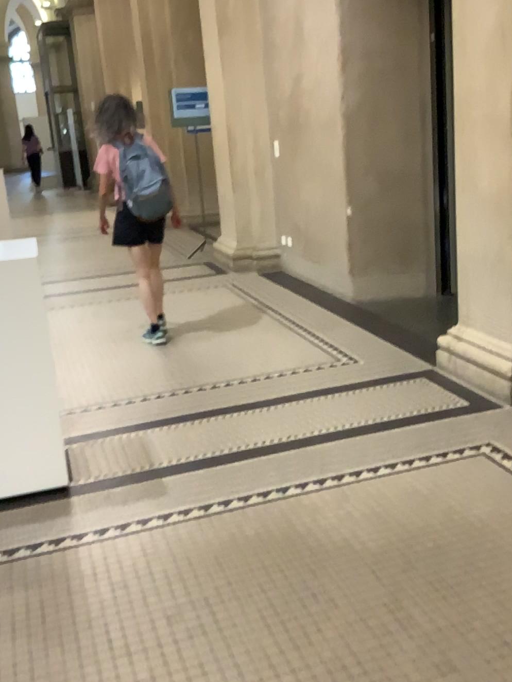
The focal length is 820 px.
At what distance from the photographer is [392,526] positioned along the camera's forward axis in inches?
115

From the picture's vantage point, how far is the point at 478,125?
4045 mm

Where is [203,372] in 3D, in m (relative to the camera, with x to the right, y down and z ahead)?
(-0.30, 0.18, 4.84)

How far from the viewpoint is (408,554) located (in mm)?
2746

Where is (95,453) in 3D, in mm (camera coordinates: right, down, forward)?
(-727, 509, 3786)

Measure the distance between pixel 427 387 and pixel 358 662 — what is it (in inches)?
87.2

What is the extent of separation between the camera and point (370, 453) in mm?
3560

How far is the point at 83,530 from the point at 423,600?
1292mm

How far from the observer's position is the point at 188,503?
3.24m

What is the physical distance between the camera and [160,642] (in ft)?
7.89

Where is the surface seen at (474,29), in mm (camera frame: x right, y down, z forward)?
(1056, -1513, 3890)

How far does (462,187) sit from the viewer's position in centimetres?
429

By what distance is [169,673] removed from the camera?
227cm

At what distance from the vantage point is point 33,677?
2.31m
